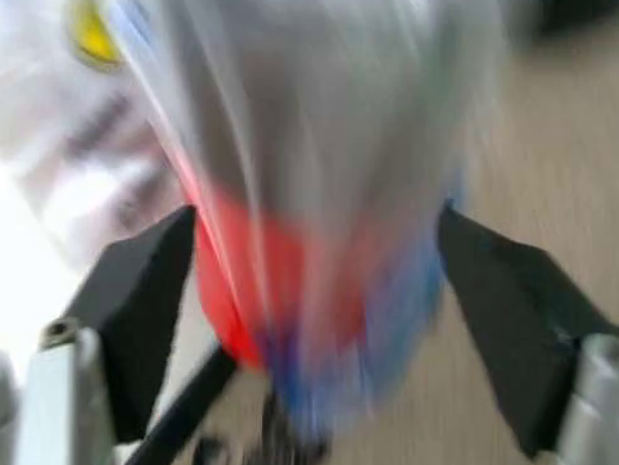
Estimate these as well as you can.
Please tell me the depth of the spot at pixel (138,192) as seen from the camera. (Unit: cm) Its depth is about 42.3 centimeters.
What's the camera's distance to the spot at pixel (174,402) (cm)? It's 52.3 centimeters away.
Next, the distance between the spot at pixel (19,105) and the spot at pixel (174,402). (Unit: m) About 0.313 meters apart.
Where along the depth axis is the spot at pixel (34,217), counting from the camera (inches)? I'd estimate 14.3 inches.
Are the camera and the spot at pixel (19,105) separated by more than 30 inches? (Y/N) N
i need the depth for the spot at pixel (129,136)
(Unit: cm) That's 41.9 centimeters.
